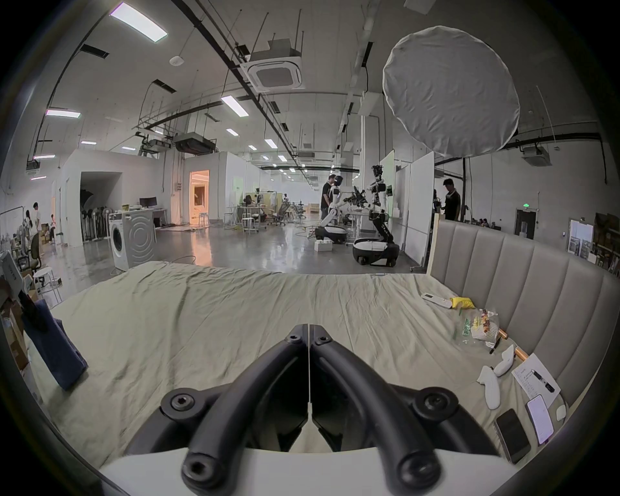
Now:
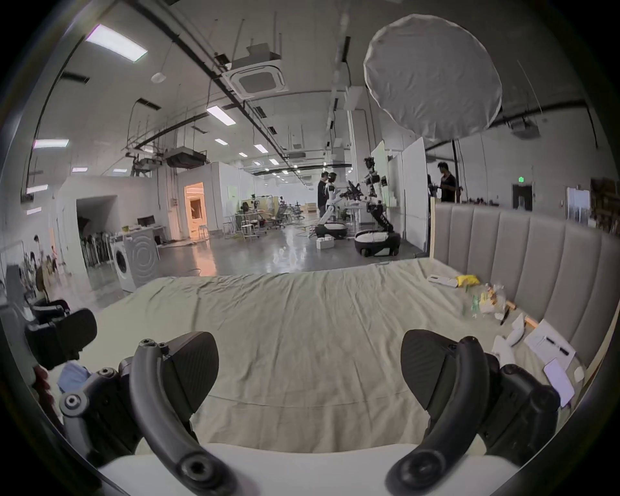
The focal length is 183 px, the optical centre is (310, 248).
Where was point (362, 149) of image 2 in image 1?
[371, 156]
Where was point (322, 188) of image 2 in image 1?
[327, 191]
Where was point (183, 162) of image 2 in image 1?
[192, 147]
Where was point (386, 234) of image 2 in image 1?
[385, 245]
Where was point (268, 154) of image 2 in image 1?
[278, 150]
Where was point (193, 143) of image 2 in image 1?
[204, 130]
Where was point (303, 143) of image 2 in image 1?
[314, 143]
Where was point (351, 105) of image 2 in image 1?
[366, 110]
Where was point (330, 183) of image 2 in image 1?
[336, 186]
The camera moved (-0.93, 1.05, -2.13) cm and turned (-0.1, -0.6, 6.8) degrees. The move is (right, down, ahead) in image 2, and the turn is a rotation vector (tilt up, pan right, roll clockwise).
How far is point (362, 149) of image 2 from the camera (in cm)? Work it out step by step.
Same point in image 1: (371, 156)
Lens distortion: too large to triangulate
Depth ≈ 535.9 cm
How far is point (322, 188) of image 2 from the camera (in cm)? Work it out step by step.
Same point in image 1: (327, 191)
Lens distortion: small
With the camera's turn undone = (327, 191) rotated by (0.1, 0.6, -6.8) degrees = (322, 189)
Disparity in y = 189 - 188 = 1 px, too small to triangulate
Depth ≈ 431.8 cm
